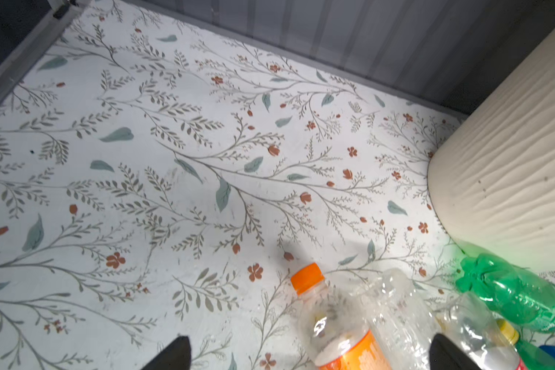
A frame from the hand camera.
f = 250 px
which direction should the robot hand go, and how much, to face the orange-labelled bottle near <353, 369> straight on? 0.036 metres to the right and 0.106 metres down.
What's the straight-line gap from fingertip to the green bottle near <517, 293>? About 0.296 metres.
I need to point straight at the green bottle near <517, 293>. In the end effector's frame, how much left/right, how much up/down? 0.233 metres to the right and 0.114 metres down.
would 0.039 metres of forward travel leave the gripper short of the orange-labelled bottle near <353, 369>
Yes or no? Yes.
